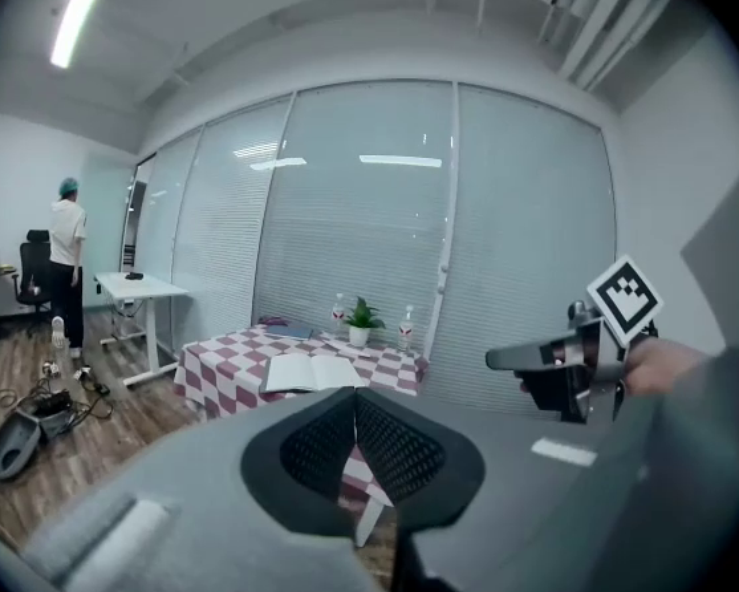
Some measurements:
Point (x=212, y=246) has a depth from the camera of 49 inches.
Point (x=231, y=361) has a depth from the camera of 22 inches.
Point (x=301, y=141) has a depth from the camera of 42 inches.
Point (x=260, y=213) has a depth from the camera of 45 inches.
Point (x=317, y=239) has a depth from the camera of 42 inches.
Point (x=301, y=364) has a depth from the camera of 26 inches.
